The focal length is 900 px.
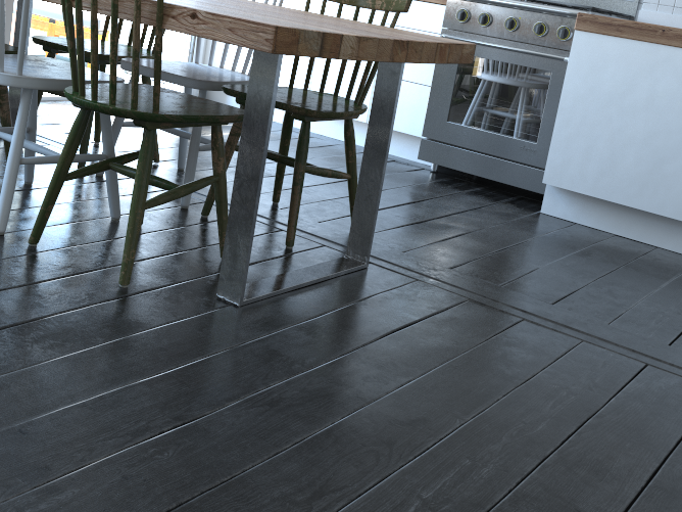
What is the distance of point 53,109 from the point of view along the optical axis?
434 cm

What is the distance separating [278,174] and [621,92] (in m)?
1.47

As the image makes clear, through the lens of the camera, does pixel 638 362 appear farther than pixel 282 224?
No

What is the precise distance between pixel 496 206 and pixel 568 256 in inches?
26.9

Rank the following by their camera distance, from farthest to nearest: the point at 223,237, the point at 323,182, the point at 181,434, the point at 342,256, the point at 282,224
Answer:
1. the point at 323,182
2. the point at 282,224
3. the point at 342,256
4. the point at 223,237
5. the point at 181,434

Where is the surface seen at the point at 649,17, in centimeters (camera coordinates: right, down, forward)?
(146, -112, 418)

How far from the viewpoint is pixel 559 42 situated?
3919mm

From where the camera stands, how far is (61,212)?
2780mm

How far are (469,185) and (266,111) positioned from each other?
2.29 m

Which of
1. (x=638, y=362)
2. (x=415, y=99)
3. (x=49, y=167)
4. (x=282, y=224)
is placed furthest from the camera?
(x=415, y=99)

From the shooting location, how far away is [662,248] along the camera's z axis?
12.2 feet

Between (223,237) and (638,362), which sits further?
(223,237)

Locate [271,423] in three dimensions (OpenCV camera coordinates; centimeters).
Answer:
(-13, 31, 175)

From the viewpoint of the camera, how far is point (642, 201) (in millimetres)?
3666

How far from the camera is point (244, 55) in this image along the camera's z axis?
5095 mm

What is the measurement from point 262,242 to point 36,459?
4.66 feet

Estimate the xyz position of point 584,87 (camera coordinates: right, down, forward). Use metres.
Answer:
(1.01, -0.70, 3.71)

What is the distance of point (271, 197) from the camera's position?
3.41 meters

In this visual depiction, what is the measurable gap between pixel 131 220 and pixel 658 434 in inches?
51.9

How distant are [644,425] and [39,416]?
1271 millimetres

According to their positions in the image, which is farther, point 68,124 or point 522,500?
point 68,124

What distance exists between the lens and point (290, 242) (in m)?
2.82

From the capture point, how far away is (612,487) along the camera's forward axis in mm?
1754
